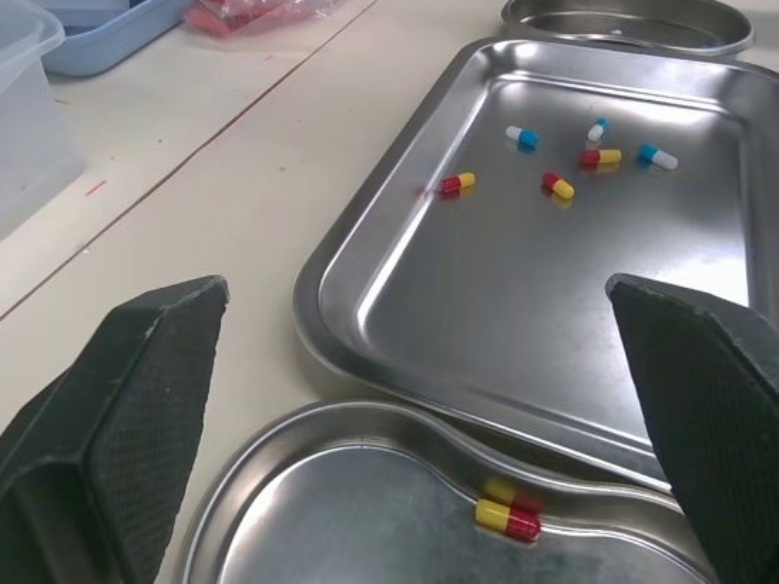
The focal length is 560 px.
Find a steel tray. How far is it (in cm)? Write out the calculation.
Location: (358, 492)
Edges: (210, 492), (655, 492)
Size in pixels = 655 - 210 = 445 px
Actual size ~ 13.5 cm
Distance = focal length * actual size / size in pixels = 560 * 13.5 / 445 = 17.0 cm
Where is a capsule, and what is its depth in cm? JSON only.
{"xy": [554, 184], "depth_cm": 29.9}
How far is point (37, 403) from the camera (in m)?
0.06
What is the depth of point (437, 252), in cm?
27.3
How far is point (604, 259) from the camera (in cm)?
26.2
